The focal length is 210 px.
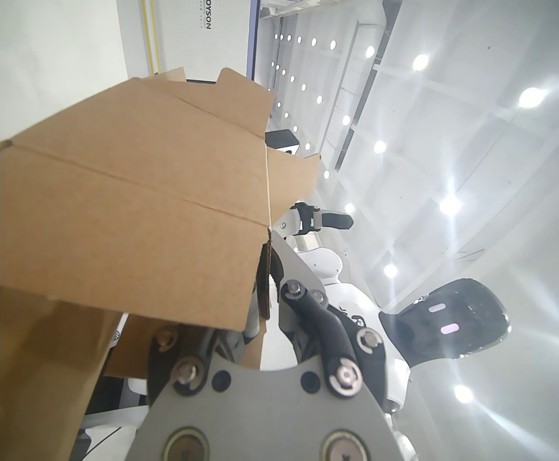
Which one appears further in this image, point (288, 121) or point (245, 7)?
point (288, 121)

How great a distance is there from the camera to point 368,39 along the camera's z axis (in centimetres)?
433.4

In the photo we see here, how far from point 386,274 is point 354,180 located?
2.498m

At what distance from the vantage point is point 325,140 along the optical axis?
6.166 m

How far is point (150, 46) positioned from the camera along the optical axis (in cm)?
212.9

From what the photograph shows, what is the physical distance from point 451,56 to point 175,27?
444.0cm

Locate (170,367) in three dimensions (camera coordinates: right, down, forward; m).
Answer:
(-0.030, 0.041, 0.063)

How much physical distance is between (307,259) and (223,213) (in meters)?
0.589

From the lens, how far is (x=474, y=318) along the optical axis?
0.432 meters

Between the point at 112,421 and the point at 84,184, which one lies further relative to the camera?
the point at 112,421

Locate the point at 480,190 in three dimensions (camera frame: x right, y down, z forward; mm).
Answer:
(3749, -763, 3439)

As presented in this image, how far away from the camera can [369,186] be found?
5147mm

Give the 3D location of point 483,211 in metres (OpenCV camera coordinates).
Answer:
(3.796, -0.401, 3.424)

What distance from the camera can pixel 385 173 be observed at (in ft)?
15.577

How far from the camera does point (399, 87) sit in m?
4.165

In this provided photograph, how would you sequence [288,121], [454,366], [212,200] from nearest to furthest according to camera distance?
[212,200]
[454,366]
[288,121]

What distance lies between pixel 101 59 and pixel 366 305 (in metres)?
0.761

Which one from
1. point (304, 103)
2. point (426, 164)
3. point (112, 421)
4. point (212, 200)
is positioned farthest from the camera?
point (304, 103)

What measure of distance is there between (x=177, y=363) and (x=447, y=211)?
5149 mm

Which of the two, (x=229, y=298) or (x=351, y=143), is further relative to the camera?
(x=351, y=143)

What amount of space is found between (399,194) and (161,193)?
5426 millimetres

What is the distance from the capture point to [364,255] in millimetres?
5245

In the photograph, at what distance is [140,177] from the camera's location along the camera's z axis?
69mm
